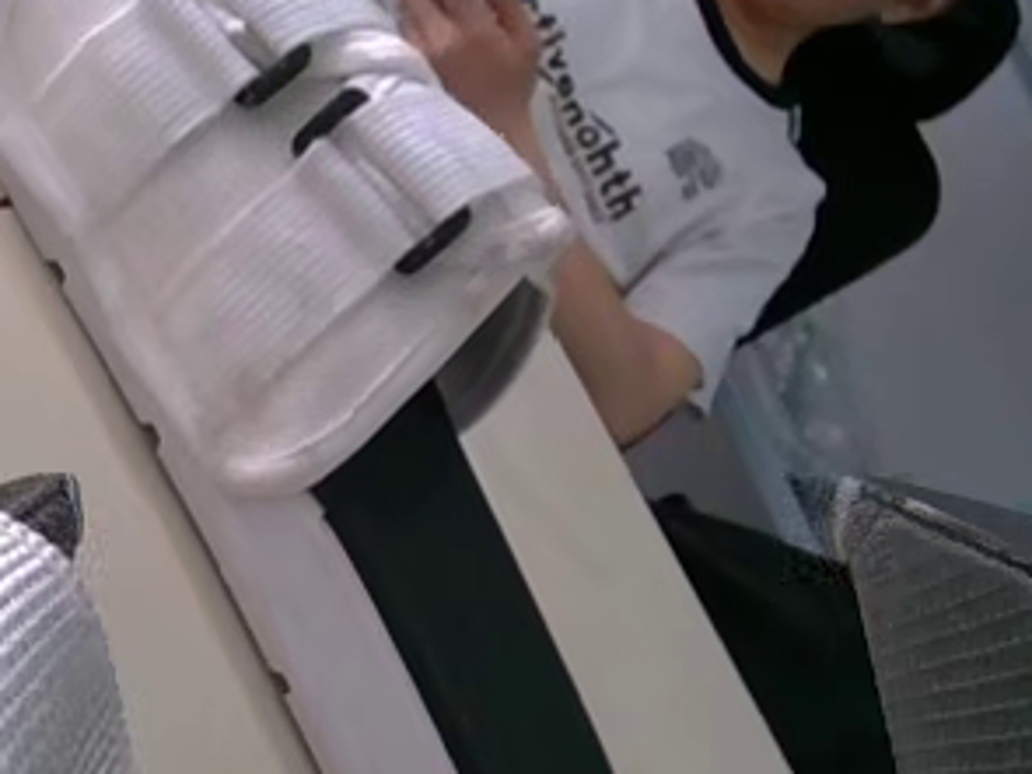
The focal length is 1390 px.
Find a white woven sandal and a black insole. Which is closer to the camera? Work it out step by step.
White woven sandal: pixel (299, 250), depth ≈ 23.9 cm
Black insole: pixel (414, 523), depth ≈ 26.9 cm
Compare the depths: 23.9 < 26.9
Closer to the camera: white woven sandal
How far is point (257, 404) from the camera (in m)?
0.24
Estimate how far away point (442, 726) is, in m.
0.24
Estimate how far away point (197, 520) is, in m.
0.25
